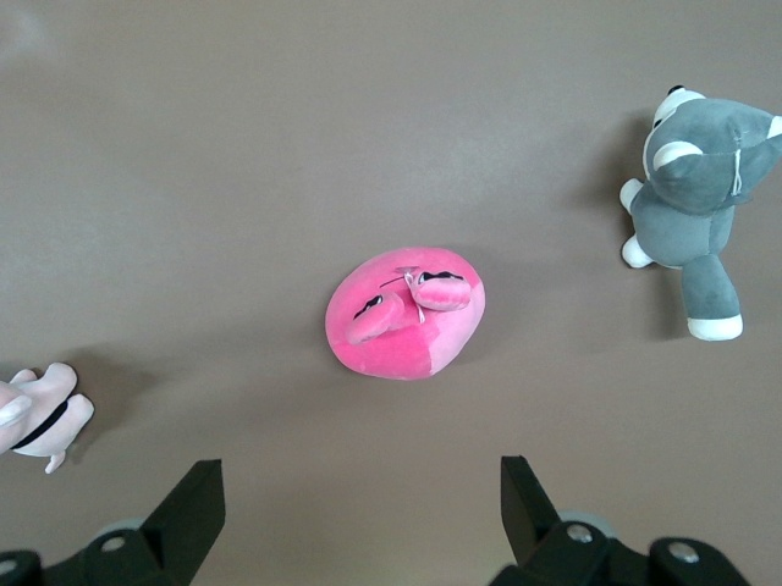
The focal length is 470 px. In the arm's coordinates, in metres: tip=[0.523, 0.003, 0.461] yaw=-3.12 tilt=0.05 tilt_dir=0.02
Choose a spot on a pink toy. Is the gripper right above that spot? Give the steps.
Pink toy: pixel (406, 311)
Where the gripper would land: (392, 326)
Error right in the picture ≈ 0.011 m
Error up in the picture ≈ 0.008 m
Picture right, in the arm's axes = (cos(yaw), sin(yaw)) = (cos(-3.12), sin(-3.12)) = (-1.000, -0.022)
Picture up, in the arm's axes = (-sin(yaw), cos(yaw)) = (0.022, -1.000)
Move = error right × picture right + error up × picture up = 0.011 × (-1.000, -0.022) + 0.008 × (0.022, -1.000) = (-0.011, -0.008) m
Goal = tip + move = (0.523, 0.003) + (-0.011, -0.008) = (0.512, -0.005) m
Length of the move = √((-0.011)² + (-0.008)²) = 0.014 m
Lined up (within 0.02 m)? 0.014 < 0.02, so yes
